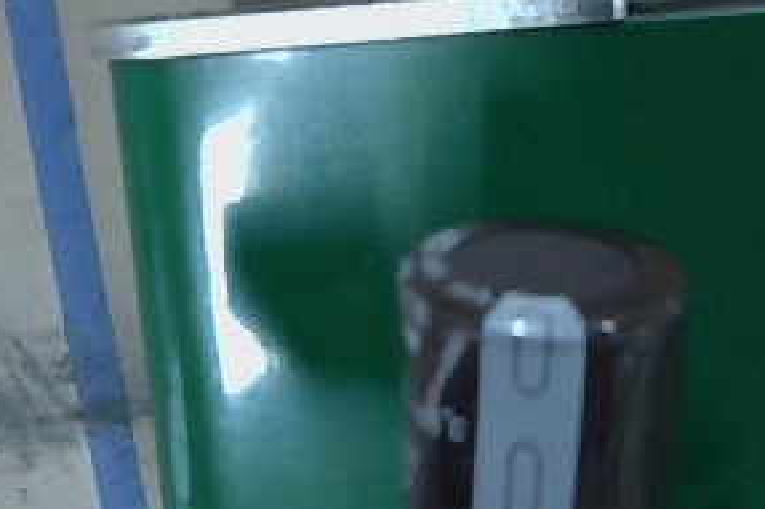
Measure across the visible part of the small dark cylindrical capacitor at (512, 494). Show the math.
Real size: about 2.9 cm
Edges: (409, 490), (667, 500)
Size in pixels = sqrt((667 - 409)^2 + (500 - 490)^2) = 258 px
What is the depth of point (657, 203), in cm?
19.5
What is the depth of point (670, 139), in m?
0.193
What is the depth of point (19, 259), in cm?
26.5
